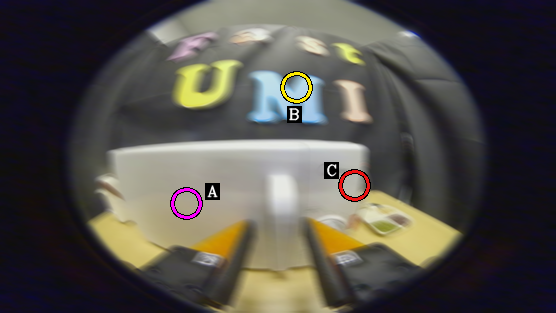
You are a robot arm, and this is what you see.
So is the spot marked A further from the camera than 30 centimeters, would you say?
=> nope
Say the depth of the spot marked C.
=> 15.1 centimeters
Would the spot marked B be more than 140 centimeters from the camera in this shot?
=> nope
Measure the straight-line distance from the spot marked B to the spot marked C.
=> 65.4 centimeters
